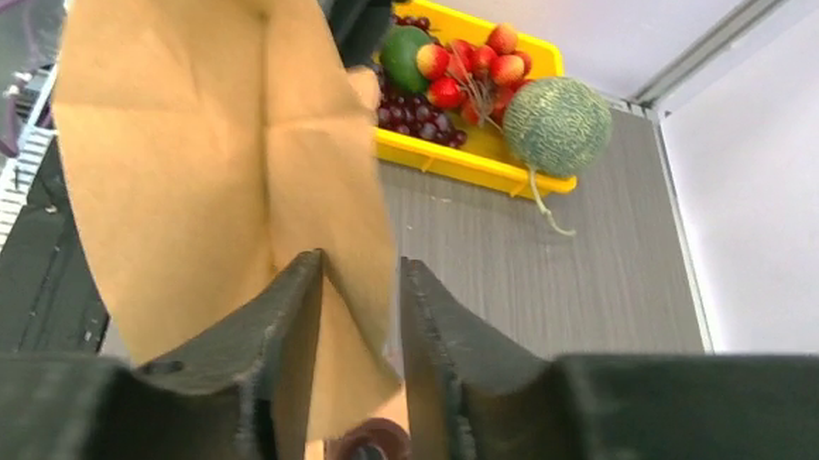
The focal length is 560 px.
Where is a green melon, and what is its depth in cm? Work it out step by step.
Location: (403, 41)
Edges: (403, 90), (405, 25)
Apparent size = √((405 - 403)² + (90 - 25)²) = 65 px
Physical size ≈ 7.9 cm
Distance = focal length × physical size / apparent size = 560 × 7.9 / 65 = 68.1 cm
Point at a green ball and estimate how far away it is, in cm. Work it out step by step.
Location: (557, 124)
Edges: (515, 97), (601, 154)
Apparent size = √((601 - 515)² + (154 - 97)²) = 103 px
Physical size ≈ 11.5 cm
Distance = focal length × physical size / apparent size = 560 × 11.5 / 103 = 62.5 cm
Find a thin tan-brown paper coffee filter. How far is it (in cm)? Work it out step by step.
Location: (215, 122)
Edges: (66, 174), (373, 143)
Apparent size = √((373 - 66)² + (174 - 143)²) = 309 px
Physical size ≈ 6.6 cm
Distance = focal length × physical size / apparent size = 560 × 6.6 / 309 = 12.0 cm
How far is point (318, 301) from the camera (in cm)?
13.3
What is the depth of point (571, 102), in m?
0.60
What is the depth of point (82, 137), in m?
0.12
